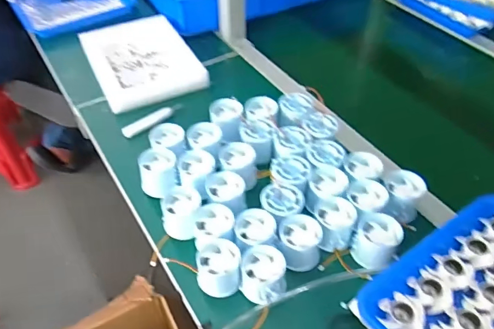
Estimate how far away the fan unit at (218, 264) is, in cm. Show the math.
Edge pixels: (218, 238), (218, 298)
Actual span ≈ 7.5 cm
Span in the image = 298 - 238 = 60 px
Focal length ≈ 410 px
Distance from the camera = focal length · actual span / span in the image = 410 · 7.5 / 60 = 51.2 cm
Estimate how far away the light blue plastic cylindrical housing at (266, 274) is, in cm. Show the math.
Edge pixels: (263, 244), (263, 304)
Actual span ≈ 7.4 cm
Span in the image = 304 - 244 = 60 px
Distance from the camera = focal length · actual span / span in the image = 410 · 7.4 / 60 = 50.6 cm
